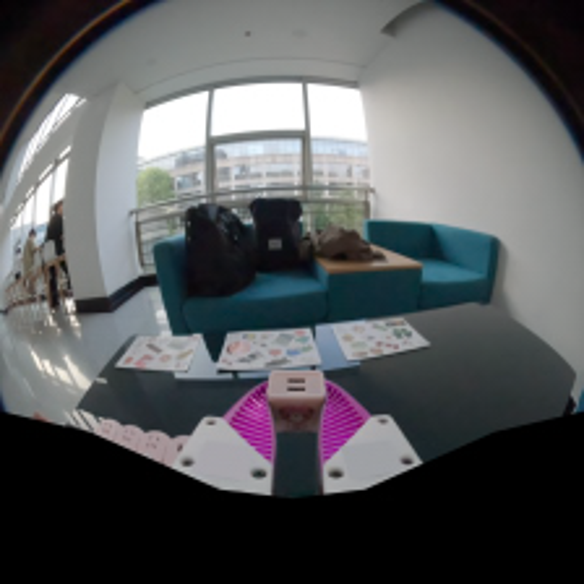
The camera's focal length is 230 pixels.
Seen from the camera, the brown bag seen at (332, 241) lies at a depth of 0.972m.
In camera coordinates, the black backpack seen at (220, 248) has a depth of 0.851m.
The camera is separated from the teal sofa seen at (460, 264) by 1.215m.
